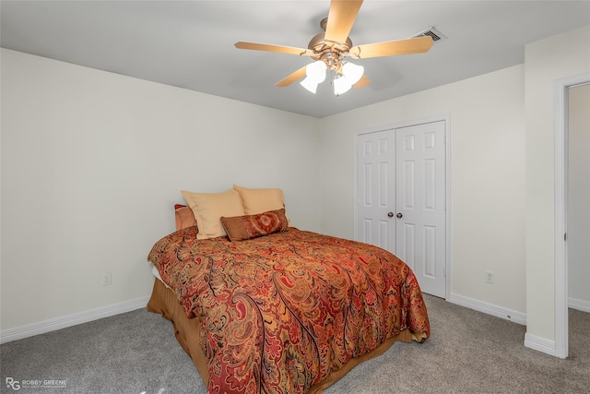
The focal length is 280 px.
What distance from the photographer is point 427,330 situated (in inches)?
84.5

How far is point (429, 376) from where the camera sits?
1.83 metres

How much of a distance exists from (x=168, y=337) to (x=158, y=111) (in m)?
2.23

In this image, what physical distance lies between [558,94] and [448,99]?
3.64ft

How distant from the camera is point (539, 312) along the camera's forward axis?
2.13 meters

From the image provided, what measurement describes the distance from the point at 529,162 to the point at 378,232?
1.91 meters

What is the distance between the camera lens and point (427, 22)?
1902 mm

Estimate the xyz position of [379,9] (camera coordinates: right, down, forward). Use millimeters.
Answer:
(524, -1163, 1748)

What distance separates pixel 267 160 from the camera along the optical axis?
12.9ft

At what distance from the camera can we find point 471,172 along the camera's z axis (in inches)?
115

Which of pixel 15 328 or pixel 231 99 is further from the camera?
pixel 231 99

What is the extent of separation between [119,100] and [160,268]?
1.72 meters

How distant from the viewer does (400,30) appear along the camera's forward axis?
6.50ft

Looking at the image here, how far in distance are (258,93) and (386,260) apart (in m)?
2.37

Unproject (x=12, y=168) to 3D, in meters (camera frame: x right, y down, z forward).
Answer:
(-2.31, -0.23, 2.30)

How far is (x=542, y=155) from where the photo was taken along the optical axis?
2088 mm

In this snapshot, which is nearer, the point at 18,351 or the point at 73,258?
the point at 18,351

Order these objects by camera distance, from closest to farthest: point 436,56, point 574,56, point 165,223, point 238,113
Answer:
point 574,56, point 436,56, point 165,223, point 238,113

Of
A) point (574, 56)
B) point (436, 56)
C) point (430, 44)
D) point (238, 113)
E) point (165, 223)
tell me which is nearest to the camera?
point (430, 44)

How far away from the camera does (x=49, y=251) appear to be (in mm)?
2447

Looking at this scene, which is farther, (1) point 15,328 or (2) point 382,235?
(2) point 382,235

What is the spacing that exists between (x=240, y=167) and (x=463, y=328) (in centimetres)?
293

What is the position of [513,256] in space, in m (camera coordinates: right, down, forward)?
(2.07, 0.56, 2.67)
